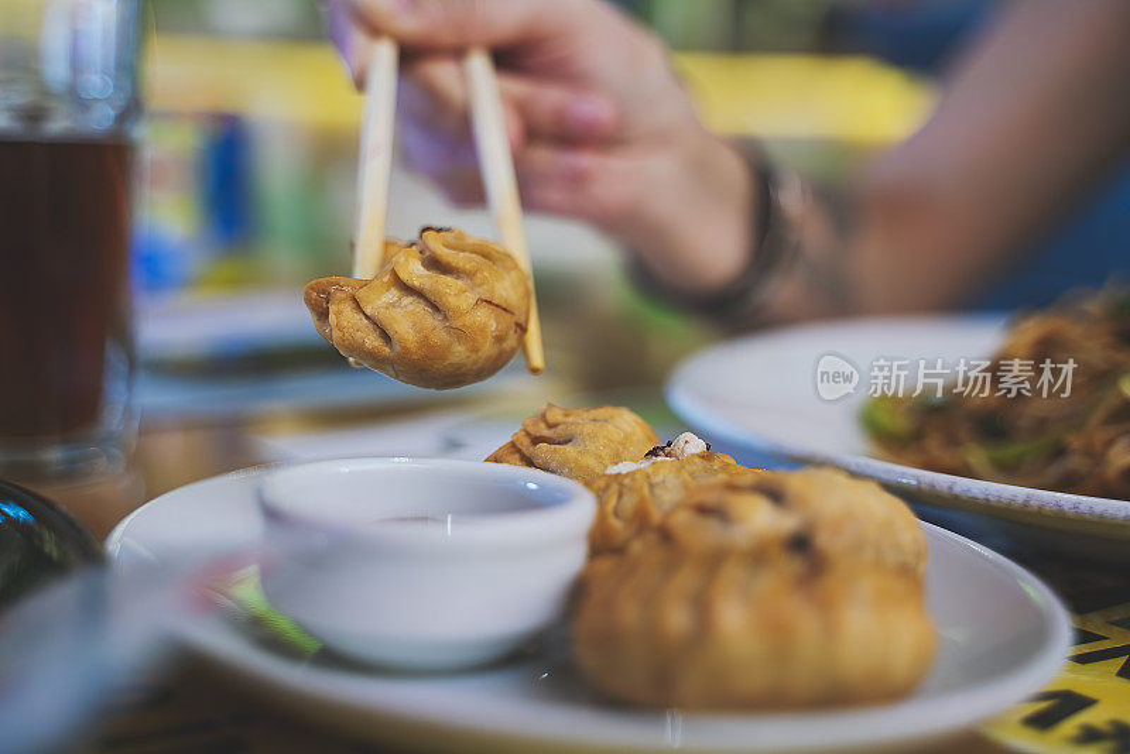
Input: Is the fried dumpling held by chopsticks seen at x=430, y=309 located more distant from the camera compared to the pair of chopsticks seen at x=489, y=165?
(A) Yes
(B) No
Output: B
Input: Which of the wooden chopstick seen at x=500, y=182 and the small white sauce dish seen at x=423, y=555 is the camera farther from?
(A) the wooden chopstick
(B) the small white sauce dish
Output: A
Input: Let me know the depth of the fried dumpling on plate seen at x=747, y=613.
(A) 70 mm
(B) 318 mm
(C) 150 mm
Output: B
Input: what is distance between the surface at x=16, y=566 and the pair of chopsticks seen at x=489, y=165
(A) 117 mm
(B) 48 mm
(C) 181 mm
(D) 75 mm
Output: C
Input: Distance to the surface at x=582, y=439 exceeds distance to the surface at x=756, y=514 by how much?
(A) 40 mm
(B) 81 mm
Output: B
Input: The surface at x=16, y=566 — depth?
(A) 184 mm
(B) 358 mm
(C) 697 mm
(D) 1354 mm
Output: B
